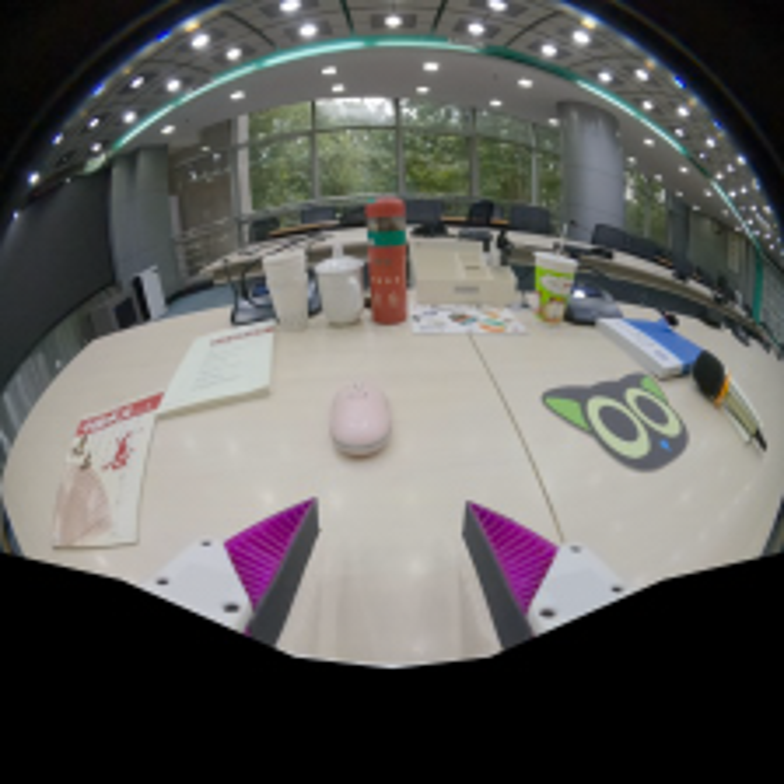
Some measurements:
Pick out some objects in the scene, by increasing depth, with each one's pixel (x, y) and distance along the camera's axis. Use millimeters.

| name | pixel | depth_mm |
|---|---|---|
| pink computer mouse | [362, 425] | 280 |
| cat face mouse pad | [631, 418] | 301 |
| white paper sheet | [225, 365] | 421 |
| red bottle | [386, 218] | 434 |
| green white cup | [554, 274] | 463 |
| white mug | [341, 285] | 481 |
| white paper cup | [288, 299] | 495 |
| colorful sticker sheet | [425, 316] | 561 |
| beige box | [442, 271] | 620 |

